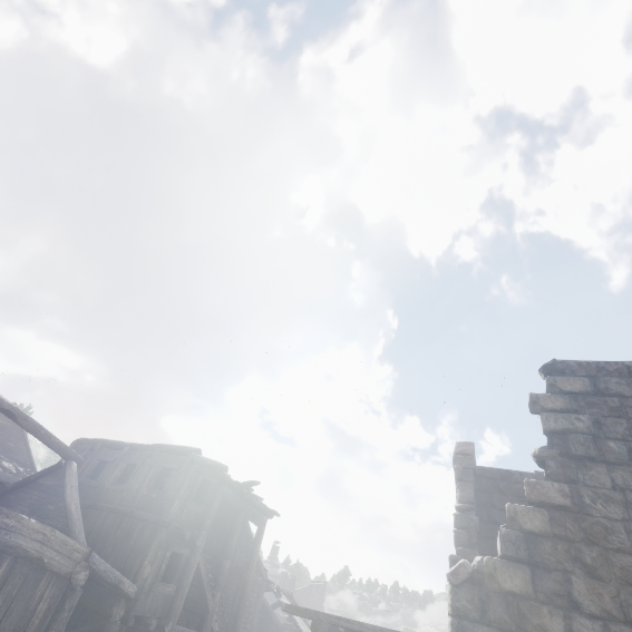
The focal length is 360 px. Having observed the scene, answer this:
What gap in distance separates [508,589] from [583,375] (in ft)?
13.2

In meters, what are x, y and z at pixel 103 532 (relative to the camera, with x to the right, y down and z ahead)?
(-8.76, 8.88, 14.31)

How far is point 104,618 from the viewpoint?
46.0 feet

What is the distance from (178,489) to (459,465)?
1105 cm

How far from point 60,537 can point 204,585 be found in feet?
24.6

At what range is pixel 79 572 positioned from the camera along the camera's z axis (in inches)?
401

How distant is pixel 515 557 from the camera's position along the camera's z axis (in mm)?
5296

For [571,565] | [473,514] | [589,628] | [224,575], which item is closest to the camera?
[589,628]

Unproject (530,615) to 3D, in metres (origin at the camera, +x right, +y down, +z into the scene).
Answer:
(2.85, 4.02, 4.91)

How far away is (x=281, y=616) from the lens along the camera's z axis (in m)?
49.5

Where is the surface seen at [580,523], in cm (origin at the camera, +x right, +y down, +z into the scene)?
(389, 307, 544)

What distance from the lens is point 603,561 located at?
16.7 ft

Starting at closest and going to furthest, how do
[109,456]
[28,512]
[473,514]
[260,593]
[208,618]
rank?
[473,514], [28,512], [208,618], [109,456], [260,593]

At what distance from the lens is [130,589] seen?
11542mm

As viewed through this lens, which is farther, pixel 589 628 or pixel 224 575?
pixel 224 575

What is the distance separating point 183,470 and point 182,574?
385 cm

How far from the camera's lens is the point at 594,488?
224 inches

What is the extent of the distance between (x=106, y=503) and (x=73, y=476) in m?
2.73

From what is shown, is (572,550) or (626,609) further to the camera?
(572,550)

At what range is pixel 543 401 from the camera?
22.2ft

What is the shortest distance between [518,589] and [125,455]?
17.4 m

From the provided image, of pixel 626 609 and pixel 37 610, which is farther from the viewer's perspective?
pixel 37 610

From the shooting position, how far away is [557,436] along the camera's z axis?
6.34 metres
